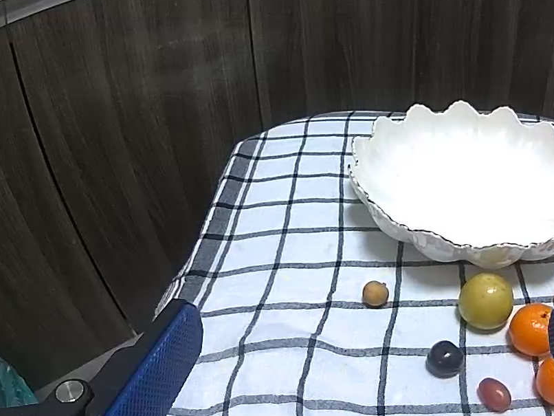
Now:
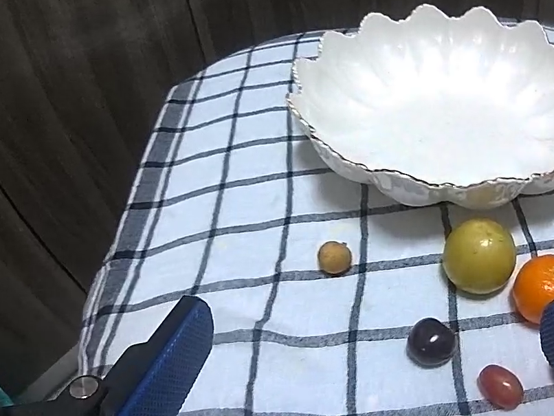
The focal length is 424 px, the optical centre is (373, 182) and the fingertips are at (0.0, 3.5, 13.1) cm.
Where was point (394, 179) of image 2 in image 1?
[429, 238]
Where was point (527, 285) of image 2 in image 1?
[520, 323]
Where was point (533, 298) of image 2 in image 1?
[524, 333]
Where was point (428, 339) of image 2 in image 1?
[443, 355]
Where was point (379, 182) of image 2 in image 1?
[417, 240]
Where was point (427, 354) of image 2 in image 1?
[441, 366]
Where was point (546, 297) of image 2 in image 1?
[535, 332]
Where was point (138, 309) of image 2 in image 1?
[209, 316]
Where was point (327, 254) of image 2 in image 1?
[370, 289]
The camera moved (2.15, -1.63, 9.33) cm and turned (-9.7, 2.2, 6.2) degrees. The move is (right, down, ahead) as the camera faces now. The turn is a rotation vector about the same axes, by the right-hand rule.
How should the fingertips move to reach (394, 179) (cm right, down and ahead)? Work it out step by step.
Match in image 1: (429, 238)
Lens distortion: small
Corrected for the turn = (429, 238) rotated by (9.7, -2.2, -6.2) degrees = (414, 161)
Shift in x = 414 - 394 = 20 px
Pixels from centre = 414 - 373 = 41 px
Depth = (focal length * move right - pixels from centre * move ahead) / shift = (424 * 2.15 - 41 * 9.33) / 20 = (911.6 - 382.53) / 20 = 529.07 / 20 = 26.5 cm
Right of the camera = (x - centre x) * depth / focal length = (394 - 373) * 26.5 / 424 = 1.3 cm
Down from the camera = (y - centre y) * depth / focal length = (179 - 182) * 26.5 / 424 = -0.2 cm
From the fingertips = (right, down, depth) - fingertips = (1.3, -0.2, 26.5) - (0.0, 3.5, 13.1) = (1.3, -3.7, 13.4) cm
Between the fingers? no
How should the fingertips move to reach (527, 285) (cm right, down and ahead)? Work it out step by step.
Match in image 1: (520, 323)
Lens distortion: too large to triangulate
Depth by eye: about 23.7 cm
Right of the camera: about 9.2 cm
Down from the camera: about 6.2 cm
From the fingertips = (right, down, depth) - fingertips = (9.2, 6.2, 23.7) - (0.0, 3.5, 13.1) = (9.2, 2.7, 10.6) cm
Between the fingers? no
